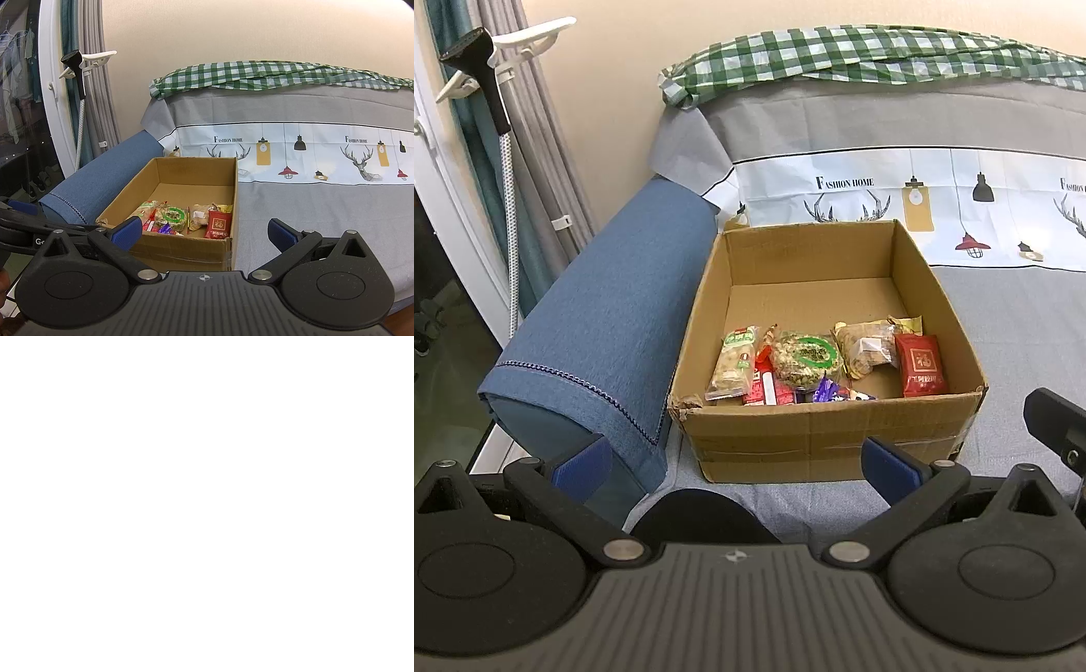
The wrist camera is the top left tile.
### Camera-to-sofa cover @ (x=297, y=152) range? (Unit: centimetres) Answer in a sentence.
The camera is 76.5 cm from the sofa cover @ (x=297, y=152).

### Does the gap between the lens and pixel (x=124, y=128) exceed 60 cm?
yes

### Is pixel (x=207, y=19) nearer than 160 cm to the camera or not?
yes

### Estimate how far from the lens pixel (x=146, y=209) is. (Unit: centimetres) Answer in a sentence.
That's 49.6 cm.

